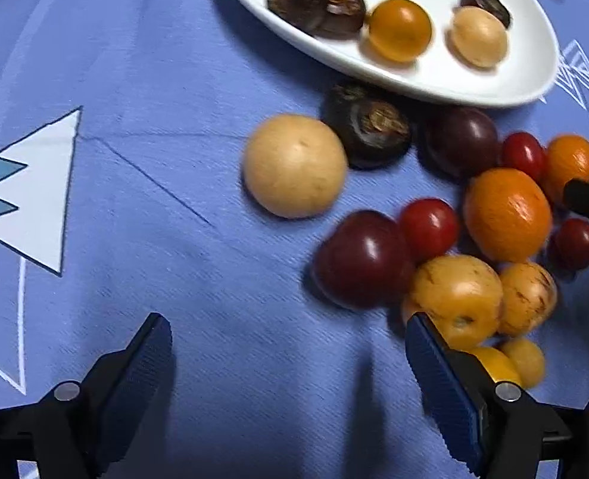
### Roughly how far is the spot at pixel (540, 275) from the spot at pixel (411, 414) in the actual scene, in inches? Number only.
3.5

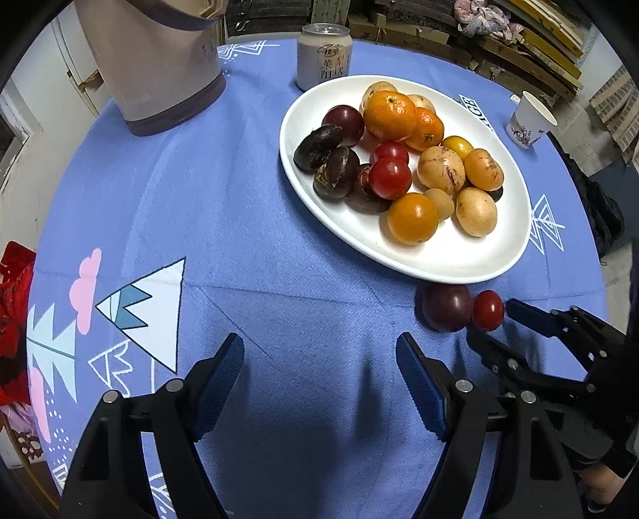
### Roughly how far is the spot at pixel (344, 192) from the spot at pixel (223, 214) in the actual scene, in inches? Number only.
4.0

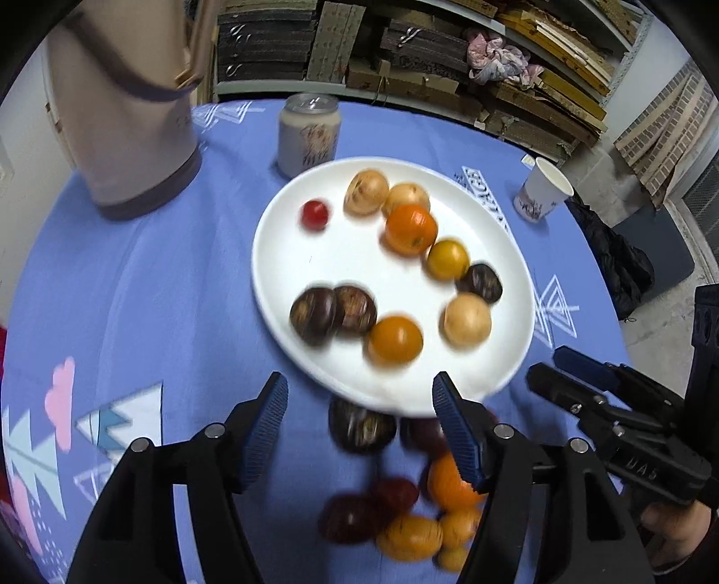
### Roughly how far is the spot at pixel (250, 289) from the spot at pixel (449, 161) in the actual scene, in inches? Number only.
13.4

